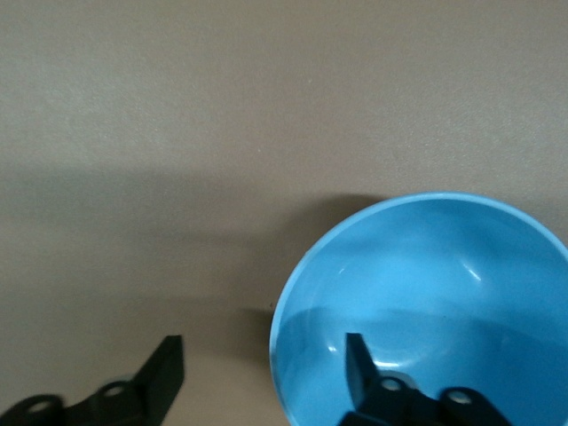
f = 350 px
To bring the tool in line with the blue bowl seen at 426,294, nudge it right.
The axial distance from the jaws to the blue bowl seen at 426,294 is 2.3 centimeters.
